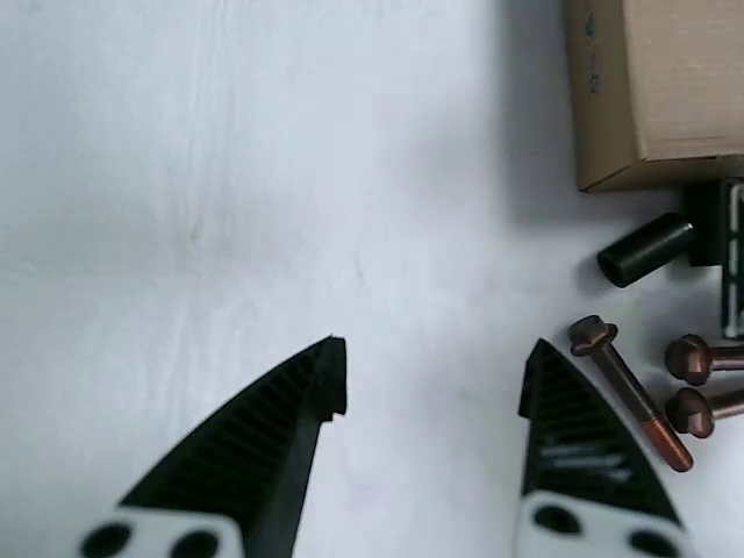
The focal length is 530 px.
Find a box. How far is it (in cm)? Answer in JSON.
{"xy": [667, 130], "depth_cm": 17.7}
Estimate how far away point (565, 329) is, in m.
0.226
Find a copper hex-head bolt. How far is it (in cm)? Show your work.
Position in the image: (693, 415)
Edge pixels: (703, 437), (705, 398)
Apparent span = sqrt((705 - 703)^2 + (437 - 398)^2) = 39 px
Real span: about 1.5 cm
Depth = focal length * real span / apparent span = 530 * 1.5 / 39 = 20.4 cm
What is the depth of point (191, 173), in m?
0.227
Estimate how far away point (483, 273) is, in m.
0.226
